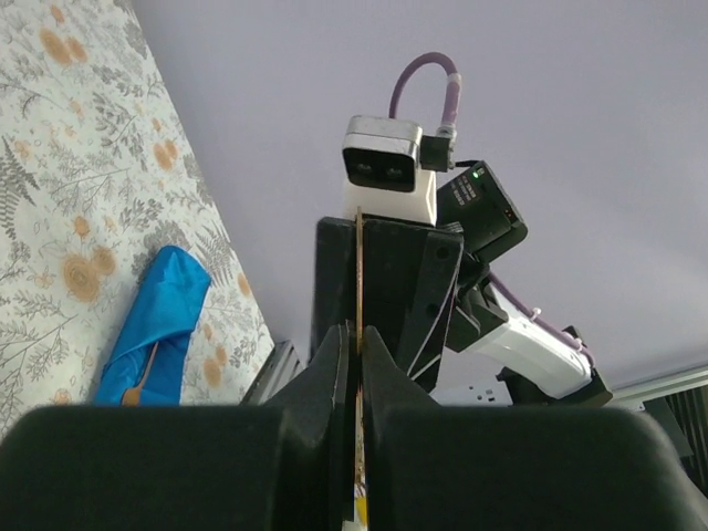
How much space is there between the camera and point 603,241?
2.730ft

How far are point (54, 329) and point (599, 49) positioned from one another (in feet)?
2.74

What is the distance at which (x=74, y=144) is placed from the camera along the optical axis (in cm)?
49.0

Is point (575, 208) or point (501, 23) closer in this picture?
point (501, 23)

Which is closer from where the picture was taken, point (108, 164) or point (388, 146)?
point (388, 146)

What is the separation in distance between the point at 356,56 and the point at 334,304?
629 millimetres

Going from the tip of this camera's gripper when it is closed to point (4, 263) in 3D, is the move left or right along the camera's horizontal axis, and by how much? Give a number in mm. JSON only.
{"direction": "left", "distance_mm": 266}

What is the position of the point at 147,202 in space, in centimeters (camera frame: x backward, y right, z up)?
(-58.9, -25.4, 7.7)

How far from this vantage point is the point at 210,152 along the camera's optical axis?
2.732 feet

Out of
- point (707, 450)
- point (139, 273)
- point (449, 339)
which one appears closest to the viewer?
point (449, 339)

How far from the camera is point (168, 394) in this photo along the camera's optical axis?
473 millimetres

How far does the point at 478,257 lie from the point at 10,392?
35.4 centimetres

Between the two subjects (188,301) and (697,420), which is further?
(697,420)

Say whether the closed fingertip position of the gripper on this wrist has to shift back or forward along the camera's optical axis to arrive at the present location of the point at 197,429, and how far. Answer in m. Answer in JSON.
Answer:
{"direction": "back", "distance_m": 0.115}

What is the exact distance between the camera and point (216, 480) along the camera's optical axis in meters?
0.03

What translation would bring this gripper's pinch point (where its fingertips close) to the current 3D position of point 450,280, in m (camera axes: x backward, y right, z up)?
(-0.118, 0.054, 0.012)

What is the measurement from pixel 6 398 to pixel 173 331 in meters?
0.18

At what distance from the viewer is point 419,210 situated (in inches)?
11.09

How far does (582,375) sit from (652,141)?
0.49m

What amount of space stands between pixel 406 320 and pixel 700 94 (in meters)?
0.78

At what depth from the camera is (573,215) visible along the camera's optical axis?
82.3 centimetres

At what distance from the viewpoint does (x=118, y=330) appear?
18.16 inches

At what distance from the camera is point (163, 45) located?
31.20 inches

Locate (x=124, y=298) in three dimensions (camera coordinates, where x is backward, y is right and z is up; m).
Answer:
(-0.484, -0.233, -0.033)

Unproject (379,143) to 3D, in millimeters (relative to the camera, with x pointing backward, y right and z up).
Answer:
(-257, 14, 66)

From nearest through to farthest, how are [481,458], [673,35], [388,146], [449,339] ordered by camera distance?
[481,458] < [388,146] < [449,339] < [673,35]

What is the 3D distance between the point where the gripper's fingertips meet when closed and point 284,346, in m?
0.77
